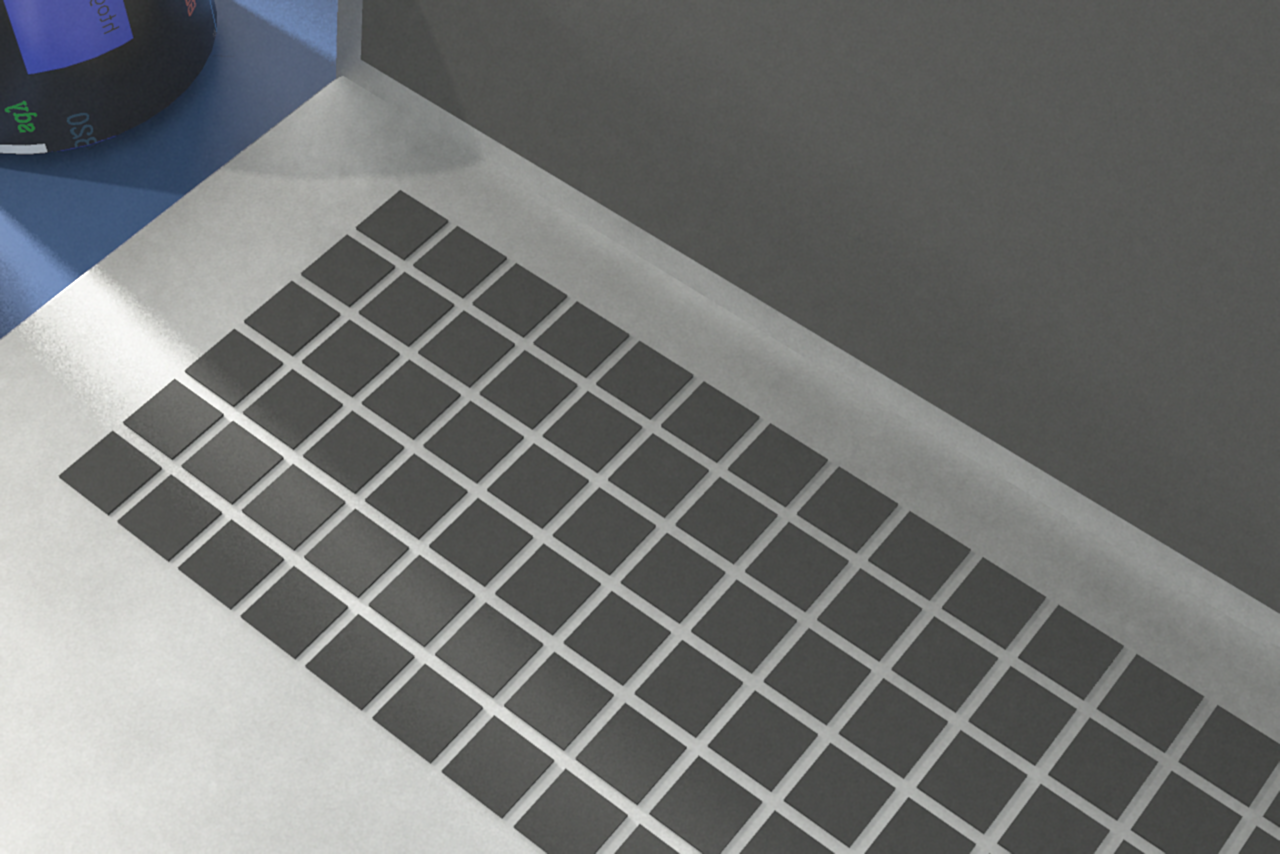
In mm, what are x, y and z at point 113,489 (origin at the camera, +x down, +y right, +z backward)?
(14, -116, -426)

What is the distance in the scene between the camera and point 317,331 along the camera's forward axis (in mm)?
453

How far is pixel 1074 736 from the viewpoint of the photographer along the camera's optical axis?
1.291 ft

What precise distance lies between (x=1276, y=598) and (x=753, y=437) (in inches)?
4.61

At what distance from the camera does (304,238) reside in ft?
1.546

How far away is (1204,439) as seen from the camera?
1.279ft

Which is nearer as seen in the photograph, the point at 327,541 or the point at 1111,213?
the point at 1111,213

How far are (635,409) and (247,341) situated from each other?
9.2 centimetres

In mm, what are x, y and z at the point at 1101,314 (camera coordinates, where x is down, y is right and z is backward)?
(-23, 93, -390)

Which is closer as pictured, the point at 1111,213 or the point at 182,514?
the point at 1111,213

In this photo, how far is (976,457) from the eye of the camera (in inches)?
17.04

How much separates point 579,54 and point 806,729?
0.536ft

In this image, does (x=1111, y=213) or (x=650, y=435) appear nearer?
(x=1111, y=213)

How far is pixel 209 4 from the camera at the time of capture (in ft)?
1.684

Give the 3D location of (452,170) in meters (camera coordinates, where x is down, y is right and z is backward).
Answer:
(-0.064, -0.047, -0.485)

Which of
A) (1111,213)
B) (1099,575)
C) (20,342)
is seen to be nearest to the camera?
(1111,213)

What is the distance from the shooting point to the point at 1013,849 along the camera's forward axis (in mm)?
378

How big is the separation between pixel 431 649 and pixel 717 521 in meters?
0.068

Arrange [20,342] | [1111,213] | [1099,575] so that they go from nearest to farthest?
[1111,213], [1099,575], [20,342]

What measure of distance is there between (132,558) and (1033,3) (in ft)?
0.719

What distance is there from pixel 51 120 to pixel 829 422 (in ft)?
0.694

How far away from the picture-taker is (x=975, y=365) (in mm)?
418

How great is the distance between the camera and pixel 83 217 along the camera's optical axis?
19.31 inches
